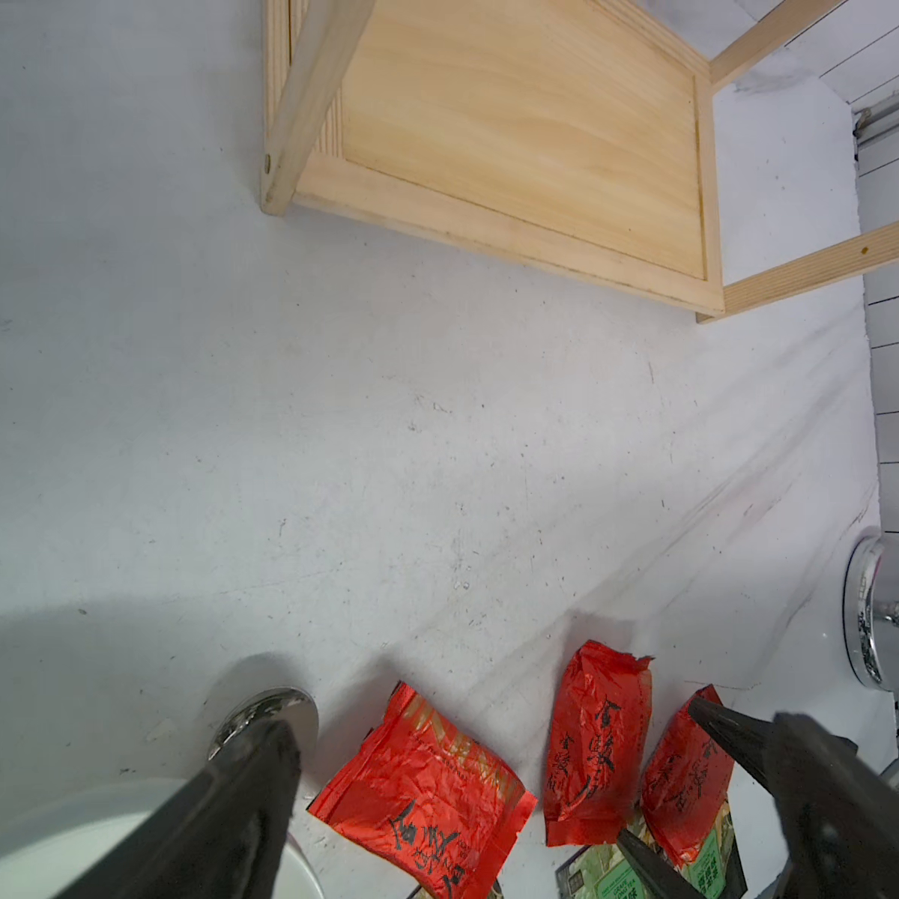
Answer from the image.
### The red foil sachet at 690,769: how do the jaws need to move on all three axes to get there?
10.6 centimetres to the right, 21.7 centimetres down and 13.3 centimetres forward.

